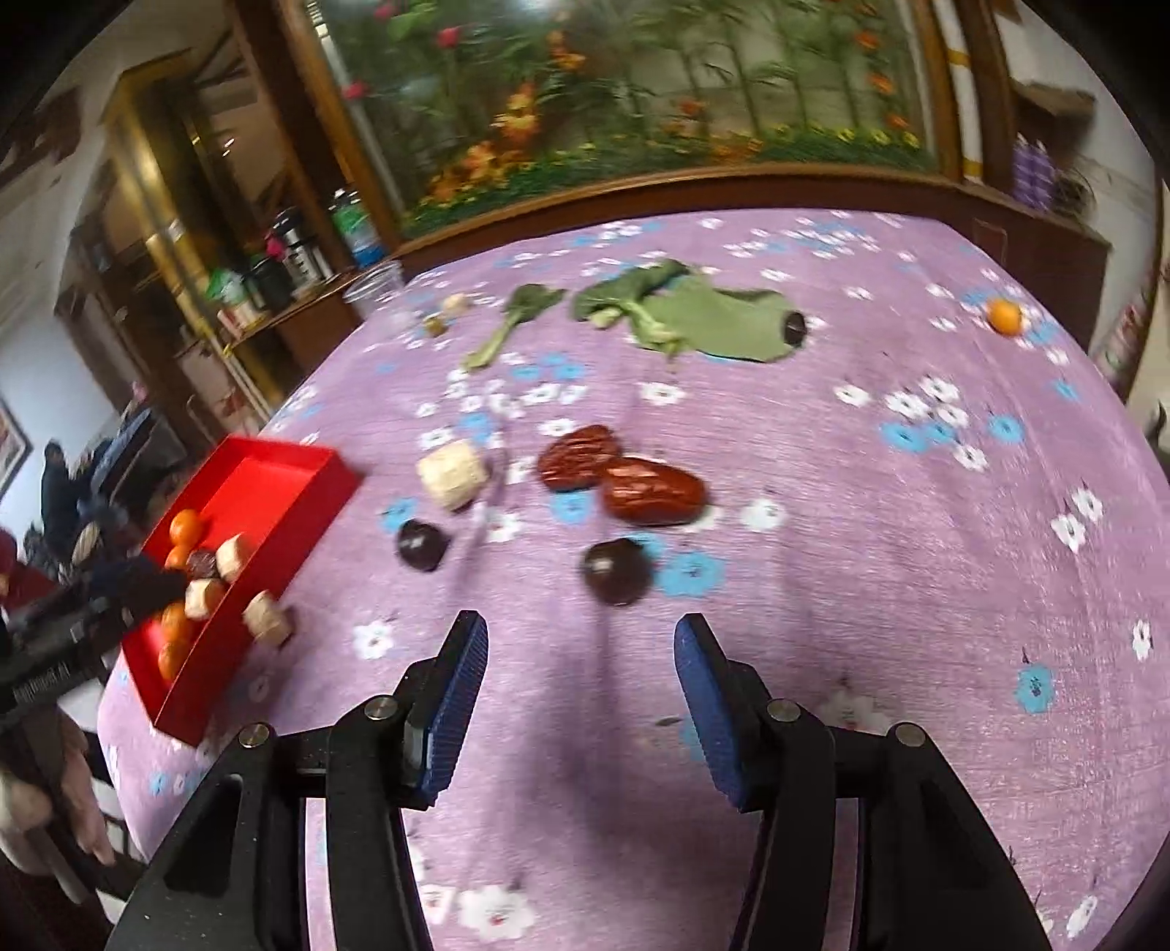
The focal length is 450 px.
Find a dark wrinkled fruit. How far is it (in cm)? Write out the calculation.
Pixel: (615, 569)
Endpoints: (601, 542), (636, 601)
Size in pixels = √((636 - 601)² + (601 - 542)²) = 69 px
True size ≈ 2.7 cm
Depth = focal length × true size / size in pixels = 450 × 2.7 / 69 = 17.6 cm
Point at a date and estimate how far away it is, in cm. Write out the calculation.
Pixel: (575, 460)
Endpoints: (539, 477), (618, 444)
Size in pixels = √((618 - 539)² + (477 - 444)²) = 86 px
True size ≈ 4.3 cm
Depth = focal length × true size / size in pixels = 450 × 4.3 / 86 = 22.5 cm
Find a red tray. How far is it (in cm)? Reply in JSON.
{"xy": [270, 493], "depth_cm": 32.6}
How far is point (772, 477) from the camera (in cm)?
19.9
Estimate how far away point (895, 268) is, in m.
0.312
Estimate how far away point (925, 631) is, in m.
0.128
